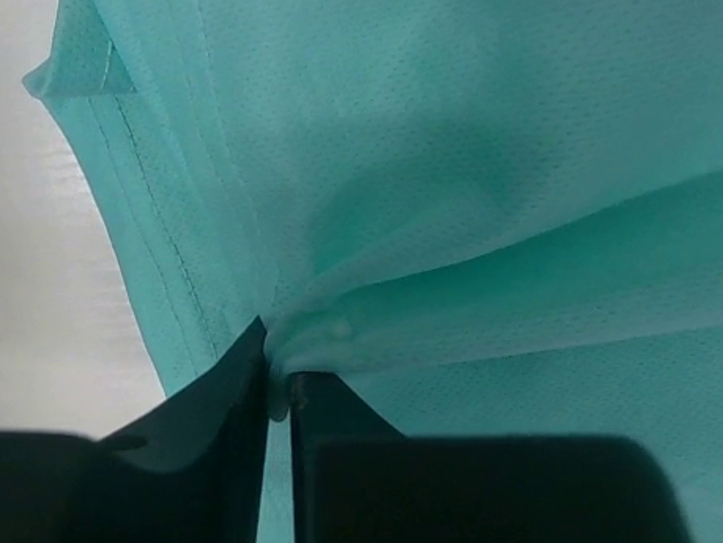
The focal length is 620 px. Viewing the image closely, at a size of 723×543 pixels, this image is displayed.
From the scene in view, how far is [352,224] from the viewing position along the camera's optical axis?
0.430 ft

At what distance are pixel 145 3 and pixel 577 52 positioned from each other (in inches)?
3.40

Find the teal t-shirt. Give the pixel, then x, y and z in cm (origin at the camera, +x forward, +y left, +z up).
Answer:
[509,107], at (12.0, -2.8, 3.1)

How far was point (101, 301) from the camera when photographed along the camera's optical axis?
15.5cm

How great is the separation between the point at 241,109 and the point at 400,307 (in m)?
0.053

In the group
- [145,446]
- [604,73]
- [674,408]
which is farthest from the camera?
[674,408]

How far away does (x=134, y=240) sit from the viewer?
148 mm

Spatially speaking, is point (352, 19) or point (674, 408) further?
point (674, 408)

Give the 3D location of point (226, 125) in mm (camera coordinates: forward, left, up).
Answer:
(128, 29, 31)

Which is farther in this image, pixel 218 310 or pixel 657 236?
pixel 218 310

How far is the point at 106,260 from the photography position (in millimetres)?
151

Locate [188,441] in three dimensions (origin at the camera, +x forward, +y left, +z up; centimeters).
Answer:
(7.3, 2.1, -2.0)

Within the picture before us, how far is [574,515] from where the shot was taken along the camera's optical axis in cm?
3.3

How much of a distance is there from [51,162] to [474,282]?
104 millimetres

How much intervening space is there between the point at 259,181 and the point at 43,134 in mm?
58

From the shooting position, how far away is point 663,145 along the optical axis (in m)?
0.126

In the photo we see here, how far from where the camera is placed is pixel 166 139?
140mm

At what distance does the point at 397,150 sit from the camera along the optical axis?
12.4 cm
